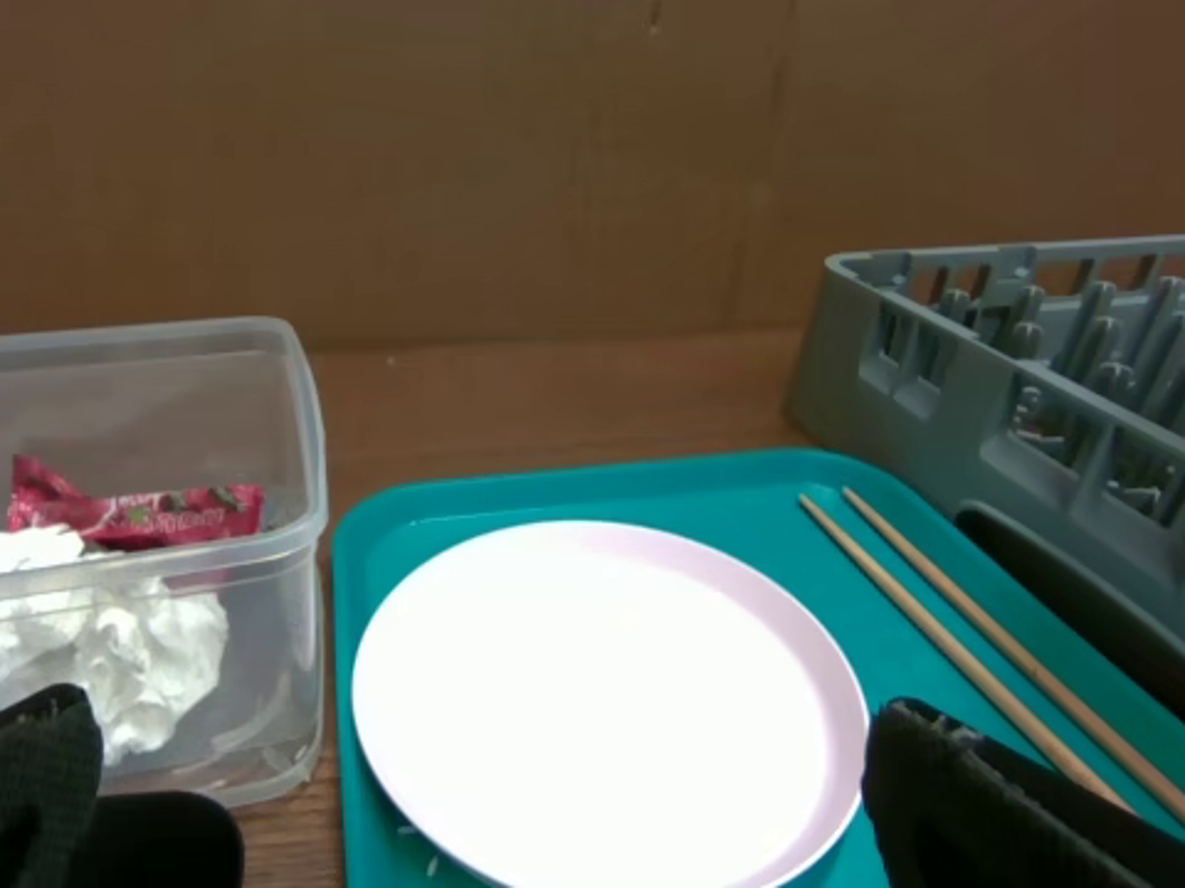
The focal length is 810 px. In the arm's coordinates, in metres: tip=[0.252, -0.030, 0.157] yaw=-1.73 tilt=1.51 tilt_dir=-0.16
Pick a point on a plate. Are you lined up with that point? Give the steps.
Plate: pixel (608, 704)
Going straight down, the gripper lands: below the image
Error right in the image ≈ 0.053 m
Error up in the image ≈ 0.150 m
Image right, in the arm's axes = (cos(yaw), sin(yaw)) = (cos(-1.73), sin(-1.73)) = (-0.159, -0.987)
Image up, in the arm's axes = (-sin(yaw), cos(yaw)) = (0.987, -0.159)
Move = error right × image right + error up × image up = 0.053 × (-0.159, -0.987) + 0.150 × (0.987, -0.159) = (0.140, -0.076) m
New position = tip + move = (0.252, -0.030) + (0.140, -0.076) = (0.392, -0.106) m
Distance to move = √(0.140² + (-0.076)²) = 0.159 m
Lined up (within 0.02 m)? 0.159 ≥ 0.02, so no
